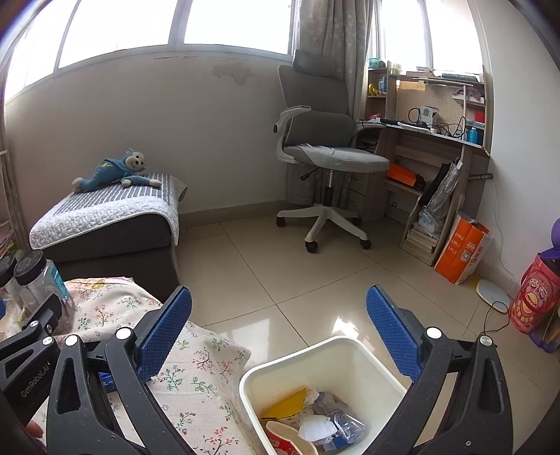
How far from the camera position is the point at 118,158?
862 mm

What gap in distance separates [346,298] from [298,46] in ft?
4.71

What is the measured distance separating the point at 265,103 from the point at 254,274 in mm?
977

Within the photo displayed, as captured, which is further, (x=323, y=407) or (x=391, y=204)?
(x=391, y=204)

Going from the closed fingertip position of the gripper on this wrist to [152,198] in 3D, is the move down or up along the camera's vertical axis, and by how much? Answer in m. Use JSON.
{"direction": "up", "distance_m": 0.127}

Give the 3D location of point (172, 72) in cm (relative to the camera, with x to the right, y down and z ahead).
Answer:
(-56.9, -82.8, 81.1)

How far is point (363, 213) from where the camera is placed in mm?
1407

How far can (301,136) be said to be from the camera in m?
1.10

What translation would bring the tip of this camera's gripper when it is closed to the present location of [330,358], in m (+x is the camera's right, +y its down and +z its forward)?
(0.088, 0.197, 0.201)

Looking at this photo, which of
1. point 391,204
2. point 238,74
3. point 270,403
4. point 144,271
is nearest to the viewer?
point 270,403

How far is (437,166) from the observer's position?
105.9 cm

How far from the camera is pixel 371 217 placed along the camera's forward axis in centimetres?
147.1

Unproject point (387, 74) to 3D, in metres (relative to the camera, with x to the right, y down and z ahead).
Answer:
(0.810, -1.168, 1.167)

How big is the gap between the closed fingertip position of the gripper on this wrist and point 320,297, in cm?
71.4

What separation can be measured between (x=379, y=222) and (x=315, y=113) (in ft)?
2.92

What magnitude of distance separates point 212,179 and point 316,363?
112.1 centimetres

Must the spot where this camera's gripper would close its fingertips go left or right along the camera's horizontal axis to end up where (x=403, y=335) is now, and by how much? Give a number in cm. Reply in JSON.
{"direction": "right", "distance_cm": 4.9}

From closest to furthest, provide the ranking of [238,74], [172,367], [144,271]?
[172,367]
[144,271]
[238,74]

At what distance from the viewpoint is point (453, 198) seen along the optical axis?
0.81 metres

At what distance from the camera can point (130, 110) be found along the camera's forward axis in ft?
2.59

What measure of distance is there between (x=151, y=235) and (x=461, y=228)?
1288 millimetres

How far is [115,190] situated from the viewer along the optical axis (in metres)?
0.62

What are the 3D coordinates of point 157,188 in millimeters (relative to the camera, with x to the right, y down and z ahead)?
(-430, -140, 662)

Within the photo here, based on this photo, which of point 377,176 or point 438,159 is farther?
point 377,176

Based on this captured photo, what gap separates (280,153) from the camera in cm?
115.3

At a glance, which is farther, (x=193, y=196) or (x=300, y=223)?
(x=300, y=223)

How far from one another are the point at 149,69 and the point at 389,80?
1.62 meters
